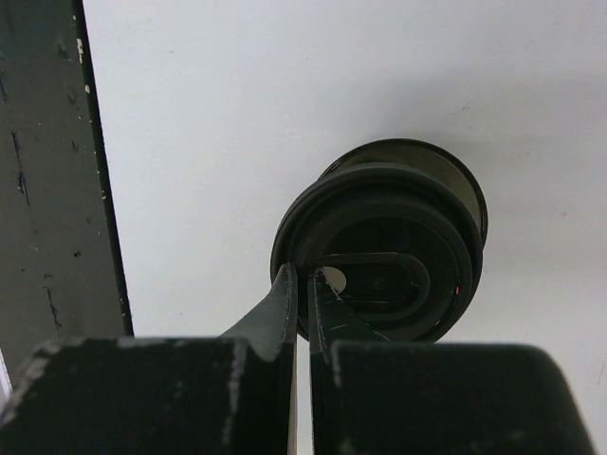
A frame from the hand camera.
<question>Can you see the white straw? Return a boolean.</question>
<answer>false</answer>
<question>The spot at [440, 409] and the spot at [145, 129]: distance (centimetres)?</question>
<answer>28.0 centimetres</answer>
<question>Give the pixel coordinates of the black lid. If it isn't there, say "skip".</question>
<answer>[398, 204]</answer>
